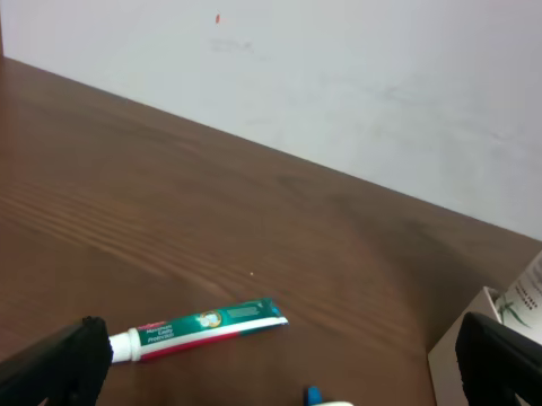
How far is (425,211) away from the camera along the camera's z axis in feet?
1.917

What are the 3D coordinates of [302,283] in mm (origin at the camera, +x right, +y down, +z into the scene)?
(31, 80, 365)

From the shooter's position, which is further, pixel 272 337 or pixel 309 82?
pixel 309 82

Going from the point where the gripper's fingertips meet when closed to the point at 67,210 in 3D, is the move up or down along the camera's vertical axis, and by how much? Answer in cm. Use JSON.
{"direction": "up", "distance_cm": 2.7}

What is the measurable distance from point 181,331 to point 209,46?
43.3 centimetres

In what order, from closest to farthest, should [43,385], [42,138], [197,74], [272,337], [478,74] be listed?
[43,385]
[272,337]
[42,138]
[478,74]
[197,74]

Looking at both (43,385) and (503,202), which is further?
(503,202)

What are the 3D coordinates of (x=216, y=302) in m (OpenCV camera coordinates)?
(-0.047, 0.086, 0.315)

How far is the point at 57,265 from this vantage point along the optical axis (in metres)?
0.300

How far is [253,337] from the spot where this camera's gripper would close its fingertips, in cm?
21.4

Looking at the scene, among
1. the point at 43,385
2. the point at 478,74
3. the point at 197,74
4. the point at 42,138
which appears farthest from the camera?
the point at 197,74

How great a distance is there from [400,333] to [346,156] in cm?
32.1

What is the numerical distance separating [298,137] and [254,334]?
36.8cm

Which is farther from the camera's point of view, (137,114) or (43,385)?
(137,114)

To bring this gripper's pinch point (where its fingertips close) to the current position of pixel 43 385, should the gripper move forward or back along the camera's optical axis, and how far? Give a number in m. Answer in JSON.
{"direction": "back", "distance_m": 0.026}

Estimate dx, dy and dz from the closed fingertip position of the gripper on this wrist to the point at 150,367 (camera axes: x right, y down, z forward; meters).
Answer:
(-0.083, 0.079, 0.156)

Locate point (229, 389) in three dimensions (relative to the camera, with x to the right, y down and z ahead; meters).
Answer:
(-0.029, 0.130, 0.254)

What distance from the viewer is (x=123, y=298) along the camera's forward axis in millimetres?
292

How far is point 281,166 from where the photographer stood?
1.869ft

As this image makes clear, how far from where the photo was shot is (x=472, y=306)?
283 millimetres

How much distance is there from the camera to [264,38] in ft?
1.730

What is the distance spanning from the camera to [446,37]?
486 mm

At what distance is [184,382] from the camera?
249 millimetres

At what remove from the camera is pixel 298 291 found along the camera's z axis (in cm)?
35.5

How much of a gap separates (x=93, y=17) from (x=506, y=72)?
0.604 m

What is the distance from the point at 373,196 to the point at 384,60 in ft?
0.659

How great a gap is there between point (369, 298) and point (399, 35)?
356mm
